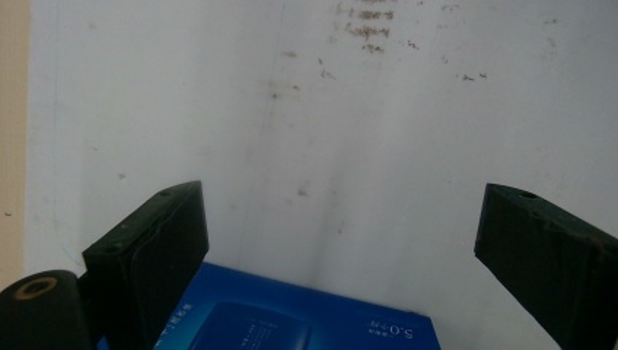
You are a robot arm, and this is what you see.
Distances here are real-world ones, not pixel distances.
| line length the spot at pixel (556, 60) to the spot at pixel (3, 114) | 0.434 m |
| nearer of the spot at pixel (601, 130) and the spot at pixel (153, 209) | the spot at pixel (153, 209) |
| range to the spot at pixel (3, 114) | 0.272 m |
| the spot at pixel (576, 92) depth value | 0.211 m |
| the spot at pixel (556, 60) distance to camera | 0.209 m |
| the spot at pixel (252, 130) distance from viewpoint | 0.244 m |
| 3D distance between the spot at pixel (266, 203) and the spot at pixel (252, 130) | 0.058 m |
